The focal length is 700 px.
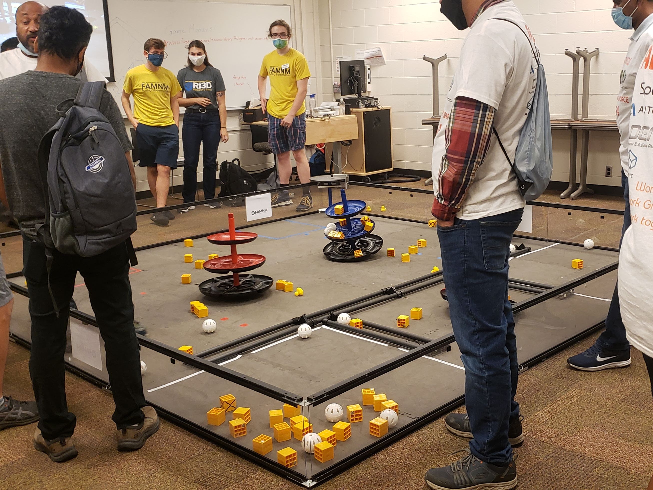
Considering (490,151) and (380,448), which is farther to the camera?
(380,448)

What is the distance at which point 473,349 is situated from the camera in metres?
1.77

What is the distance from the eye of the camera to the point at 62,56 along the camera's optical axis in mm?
2006

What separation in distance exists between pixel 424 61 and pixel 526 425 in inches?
229

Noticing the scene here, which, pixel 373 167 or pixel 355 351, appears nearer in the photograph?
pixel 355 351

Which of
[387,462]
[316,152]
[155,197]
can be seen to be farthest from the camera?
[316,152]

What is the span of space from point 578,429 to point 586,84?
457 centimetres

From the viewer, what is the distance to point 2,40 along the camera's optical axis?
19.8 feet

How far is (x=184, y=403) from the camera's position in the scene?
259cm

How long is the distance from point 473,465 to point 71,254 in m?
1.28

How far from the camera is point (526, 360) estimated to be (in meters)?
2.76

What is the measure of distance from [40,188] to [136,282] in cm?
200

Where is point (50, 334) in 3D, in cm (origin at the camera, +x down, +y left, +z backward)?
(27, 83, -216)

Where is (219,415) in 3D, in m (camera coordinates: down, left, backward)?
(0.58, 0.36, -2.41)

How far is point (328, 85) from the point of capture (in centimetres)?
860

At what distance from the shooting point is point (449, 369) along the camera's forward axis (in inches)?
105

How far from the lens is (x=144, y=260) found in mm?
4486

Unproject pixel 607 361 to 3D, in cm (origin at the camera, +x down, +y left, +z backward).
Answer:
(46, -109, -267)

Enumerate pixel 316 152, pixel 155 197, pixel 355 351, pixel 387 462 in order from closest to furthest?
pixel 387 462 → pixel 355 351 → pixel 155 197 → pixel 316 152

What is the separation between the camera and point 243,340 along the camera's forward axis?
304cm

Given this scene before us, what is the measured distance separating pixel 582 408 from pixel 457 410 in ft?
1.42

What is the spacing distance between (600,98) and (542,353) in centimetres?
408

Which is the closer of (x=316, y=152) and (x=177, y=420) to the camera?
(x=177, y=420)
